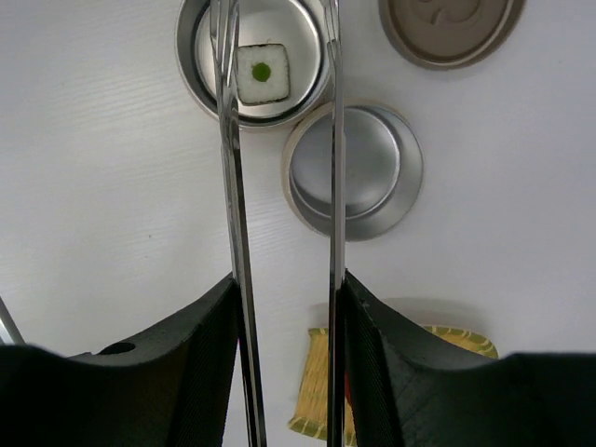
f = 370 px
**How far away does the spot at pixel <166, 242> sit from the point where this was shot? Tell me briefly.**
Looks like 34.3 centimeters.

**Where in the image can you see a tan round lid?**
<450, 28>

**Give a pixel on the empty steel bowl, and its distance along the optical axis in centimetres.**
<354, 177>, 33.1 centimeters

